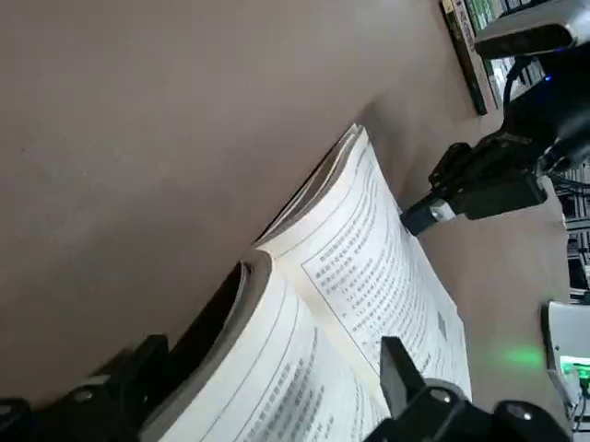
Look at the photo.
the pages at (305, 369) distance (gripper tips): 0.023 m
